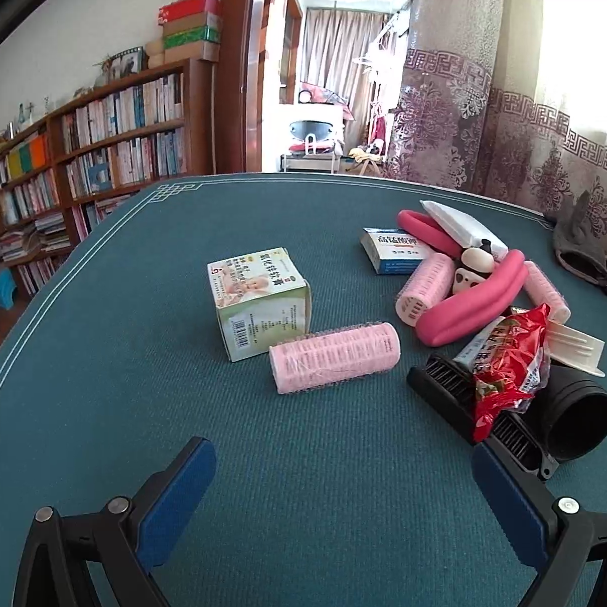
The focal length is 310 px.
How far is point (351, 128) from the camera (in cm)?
349.1
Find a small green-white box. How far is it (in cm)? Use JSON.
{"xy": [258, 300], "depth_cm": 15.6}
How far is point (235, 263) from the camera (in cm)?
17.2
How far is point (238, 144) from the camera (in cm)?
110.3
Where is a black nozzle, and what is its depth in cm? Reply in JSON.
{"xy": [581, 414], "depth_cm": 14.4}
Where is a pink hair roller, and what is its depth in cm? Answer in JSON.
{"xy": [335, 356], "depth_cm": 16.1}
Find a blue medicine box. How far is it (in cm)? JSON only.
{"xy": [390, 250], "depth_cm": 24.6}
